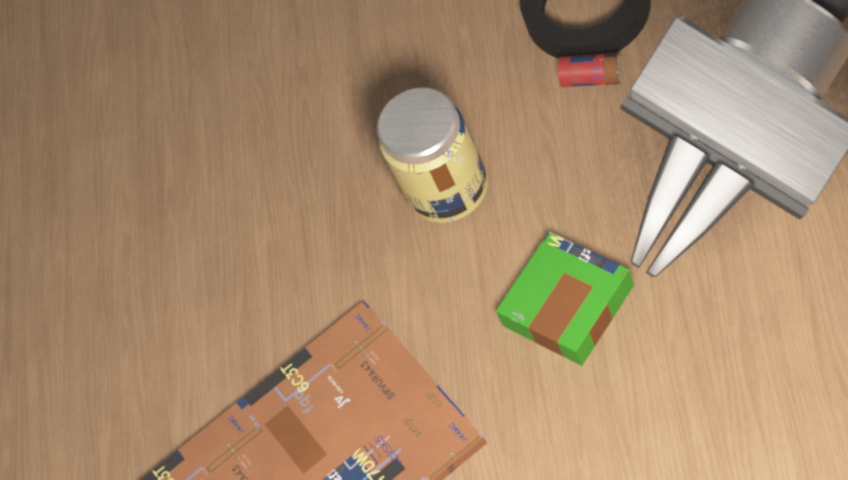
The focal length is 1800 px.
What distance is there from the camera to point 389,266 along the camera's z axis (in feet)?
4.875

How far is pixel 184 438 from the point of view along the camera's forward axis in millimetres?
1457

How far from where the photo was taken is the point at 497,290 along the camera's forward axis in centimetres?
145.0

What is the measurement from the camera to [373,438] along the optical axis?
140.0 cm

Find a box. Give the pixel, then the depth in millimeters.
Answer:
(565, 298), 1398 millimeters

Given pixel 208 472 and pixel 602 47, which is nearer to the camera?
pixel 208 472

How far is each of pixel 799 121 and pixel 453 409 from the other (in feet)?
1.383

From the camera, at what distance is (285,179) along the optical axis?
1.554 meters

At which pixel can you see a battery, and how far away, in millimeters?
[589, 70], 1500 millimeters

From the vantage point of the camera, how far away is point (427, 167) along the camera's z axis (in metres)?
1.413

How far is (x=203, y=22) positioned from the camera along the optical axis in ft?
5.448

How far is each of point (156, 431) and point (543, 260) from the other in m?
0.346

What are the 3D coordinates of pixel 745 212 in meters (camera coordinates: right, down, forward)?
(0.255, -0.022, 1.427)

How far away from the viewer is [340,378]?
4.699ft

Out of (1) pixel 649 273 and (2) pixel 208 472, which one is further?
(2) pixel 208 472

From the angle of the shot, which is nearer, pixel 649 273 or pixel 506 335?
pixel 649 273

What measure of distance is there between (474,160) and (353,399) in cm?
21.6

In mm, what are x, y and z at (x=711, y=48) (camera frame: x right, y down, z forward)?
(175, -116, 1093)

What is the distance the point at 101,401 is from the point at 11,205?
0.229 meters
